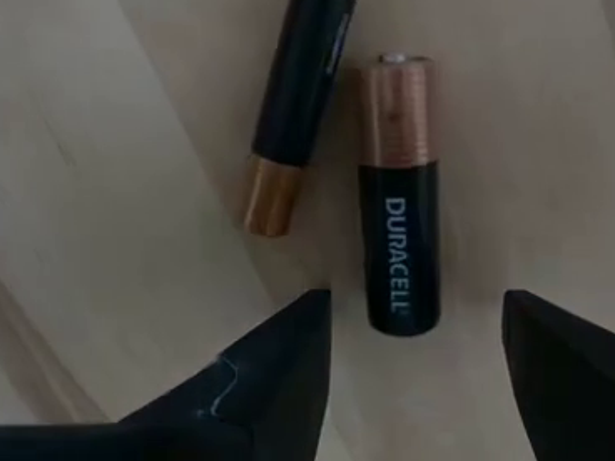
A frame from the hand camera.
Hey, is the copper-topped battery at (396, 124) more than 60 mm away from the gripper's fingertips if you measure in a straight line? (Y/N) N
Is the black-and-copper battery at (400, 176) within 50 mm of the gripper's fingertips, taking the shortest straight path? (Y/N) Y
